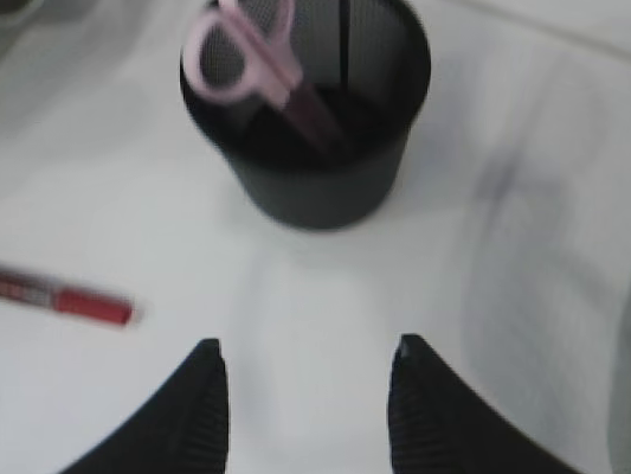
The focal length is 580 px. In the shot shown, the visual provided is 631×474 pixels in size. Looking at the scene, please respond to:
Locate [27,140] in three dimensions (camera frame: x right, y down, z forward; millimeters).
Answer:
(-147, -49, 298)

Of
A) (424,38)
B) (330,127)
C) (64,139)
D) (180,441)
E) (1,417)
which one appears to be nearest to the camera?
(180,441)

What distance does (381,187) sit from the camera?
0.785 feet

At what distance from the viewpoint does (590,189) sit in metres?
0.273

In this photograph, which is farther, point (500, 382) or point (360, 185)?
point (500, 382)

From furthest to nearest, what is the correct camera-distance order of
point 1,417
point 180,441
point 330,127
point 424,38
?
1. point 1,417
2. point 330,127
3. point 424,38
4. point 180,441

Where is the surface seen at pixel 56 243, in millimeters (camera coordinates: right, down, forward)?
(-127, 3, 285)

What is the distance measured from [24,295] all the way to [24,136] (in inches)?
3.30

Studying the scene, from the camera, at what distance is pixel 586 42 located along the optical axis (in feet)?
0.947

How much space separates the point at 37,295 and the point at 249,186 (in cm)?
12.0

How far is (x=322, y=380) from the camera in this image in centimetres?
26.5

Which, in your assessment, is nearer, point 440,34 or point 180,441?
point 180,441

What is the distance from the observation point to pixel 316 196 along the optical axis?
207mm

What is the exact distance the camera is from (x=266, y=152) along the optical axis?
27.5 cm

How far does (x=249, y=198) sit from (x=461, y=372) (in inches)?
5.01

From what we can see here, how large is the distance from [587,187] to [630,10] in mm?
96

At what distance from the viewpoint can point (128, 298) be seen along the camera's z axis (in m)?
0.278

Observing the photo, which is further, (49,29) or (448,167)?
(49,29)

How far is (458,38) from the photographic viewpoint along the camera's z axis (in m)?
0.292

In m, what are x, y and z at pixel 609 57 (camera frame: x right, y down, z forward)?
(0.143, -0.087, 0.286)

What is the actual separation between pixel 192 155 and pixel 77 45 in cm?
9.1

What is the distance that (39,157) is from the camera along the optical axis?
0.969 feet

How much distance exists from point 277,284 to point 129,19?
16.5 centimetres
